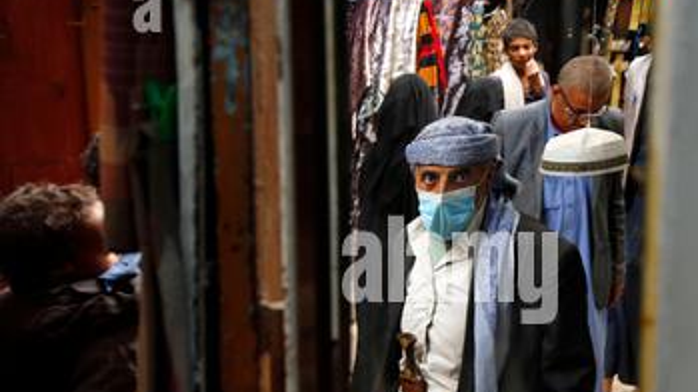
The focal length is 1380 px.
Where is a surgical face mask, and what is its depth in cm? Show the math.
Pixel: (447, 211)
Edge pixels: (423, 217), (475, 205)
Size in the image = sqrt((475 - 423)**2 + (217 - 205)**2) = 53 px
Actual size ~ 13.5 cm
Distance = focal length * actual size / size in the image = 1380 * 13.5 / 53 = 351.5 cm
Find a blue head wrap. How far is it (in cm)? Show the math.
Pixel: (455, 145)
Edge pixels: (407, 149), (499, 139)
Size in the image = sqrt((499 - 407)**2 + (149 - 139)**2) = 93 px
Actual size ~ 23.3 cm
Distance = focal length * actual size / size in the image = 1380 * 23.3 / 93 = 345.7 cm
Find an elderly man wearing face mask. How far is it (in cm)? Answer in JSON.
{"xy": [473, 353], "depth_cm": 345.9}
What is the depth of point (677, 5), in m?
2.06
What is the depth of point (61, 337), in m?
3.12
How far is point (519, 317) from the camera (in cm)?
346.8
